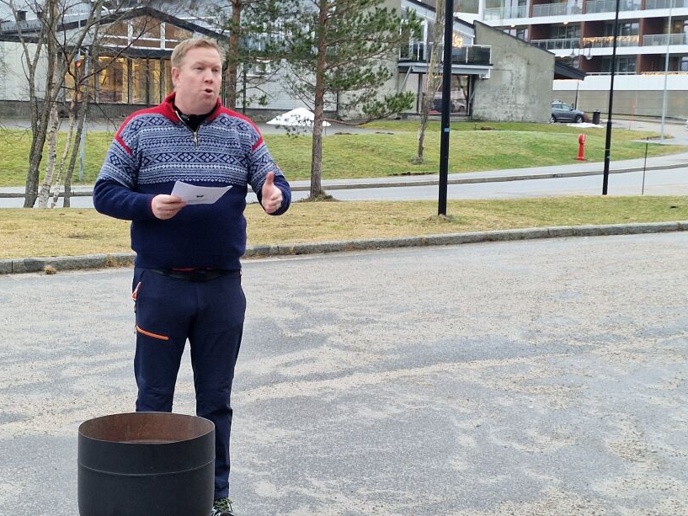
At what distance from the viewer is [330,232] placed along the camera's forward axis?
14343 mm

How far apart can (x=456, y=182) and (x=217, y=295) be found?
90.1 ft

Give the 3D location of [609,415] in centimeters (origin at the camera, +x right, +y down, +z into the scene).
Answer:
(164, 98, 597)

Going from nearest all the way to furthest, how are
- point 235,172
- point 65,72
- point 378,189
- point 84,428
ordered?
point 84,428 < point 235,172 < point 65,72 < point 378,189

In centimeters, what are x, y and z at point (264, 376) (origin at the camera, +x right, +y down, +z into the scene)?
(-56, 83, 668)

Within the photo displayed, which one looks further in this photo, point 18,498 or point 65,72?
point 65,72

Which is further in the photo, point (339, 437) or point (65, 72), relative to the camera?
point (65, 72)

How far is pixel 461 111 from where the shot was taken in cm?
6029

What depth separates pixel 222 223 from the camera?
388 cm

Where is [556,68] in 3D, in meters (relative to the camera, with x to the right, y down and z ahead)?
(14.50, -12.96, 65.68)

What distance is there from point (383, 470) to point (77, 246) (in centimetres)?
812

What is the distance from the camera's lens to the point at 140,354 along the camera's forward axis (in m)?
4.02

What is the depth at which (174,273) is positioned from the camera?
153 inches

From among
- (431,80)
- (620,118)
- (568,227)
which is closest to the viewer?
(568,227)

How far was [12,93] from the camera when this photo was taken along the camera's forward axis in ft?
150

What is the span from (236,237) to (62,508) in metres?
1.51

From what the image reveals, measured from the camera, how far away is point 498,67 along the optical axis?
59.4 metres

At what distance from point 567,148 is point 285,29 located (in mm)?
25180

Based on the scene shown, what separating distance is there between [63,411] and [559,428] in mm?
2977

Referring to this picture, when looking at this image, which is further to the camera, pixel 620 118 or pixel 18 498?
pixel 620 118

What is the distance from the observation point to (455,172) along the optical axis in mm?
34952

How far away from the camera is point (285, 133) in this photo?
42.2 metres

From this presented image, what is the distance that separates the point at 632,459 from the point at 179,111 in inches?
121
